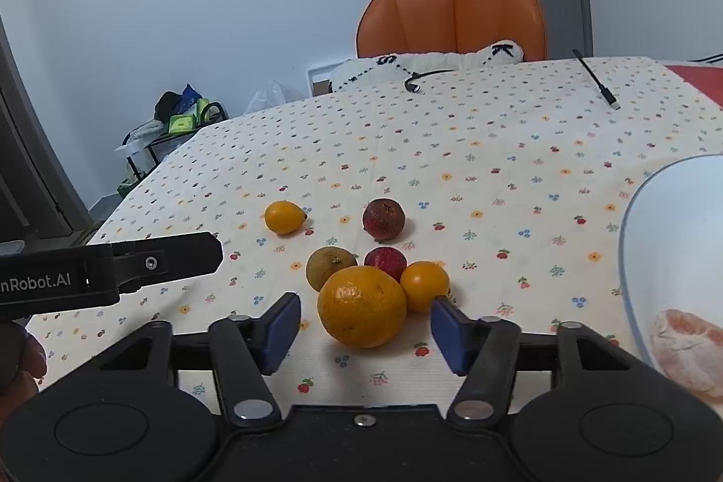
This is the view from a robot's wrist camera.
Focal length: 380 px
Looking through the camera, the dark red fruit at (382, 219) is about 22 cm away.
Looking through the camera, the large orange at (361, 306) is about 15 cm away.
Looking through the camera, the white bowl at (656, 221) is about 14 cm away.
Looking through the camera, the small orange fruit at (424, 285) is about 17 cm away.
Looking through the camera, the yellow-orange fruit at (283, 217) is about 25 cm away.
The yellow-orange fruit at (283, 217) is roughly 3 cm across.
